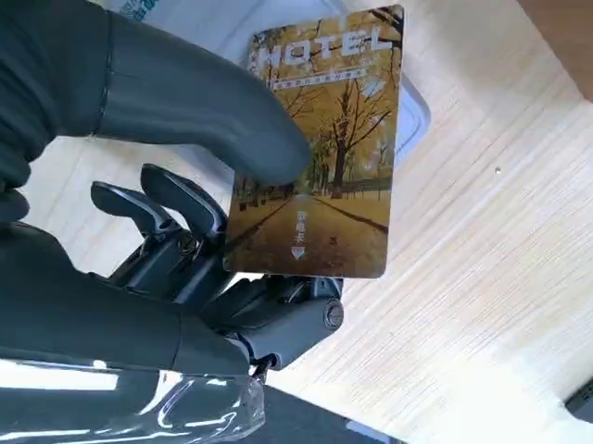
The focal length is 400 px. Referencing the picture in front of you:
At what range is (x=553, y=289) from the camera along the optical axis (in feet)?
0.934

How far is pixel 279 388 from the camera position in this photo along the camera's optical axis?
27.9 cm

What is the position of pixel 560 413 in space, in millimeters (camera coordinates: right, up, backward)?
(256, -187, -379)

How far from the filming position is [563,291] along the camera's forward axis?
0.288m

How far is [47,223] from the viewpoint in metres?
0.204

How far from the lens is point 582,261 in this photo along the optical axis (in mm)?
275

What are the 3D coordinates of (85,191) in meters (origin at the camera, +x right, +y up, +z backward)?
(-0.105, 0.015, -0.201)

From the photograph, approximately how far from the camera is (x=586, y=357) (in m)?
0.339

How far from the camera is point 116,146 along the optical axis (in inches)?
7.50

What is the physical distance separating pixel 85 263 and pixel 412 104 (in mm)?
190

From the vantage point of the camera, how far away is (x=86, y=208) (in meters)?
0.205

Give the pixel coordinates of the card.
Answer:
[320, 147]
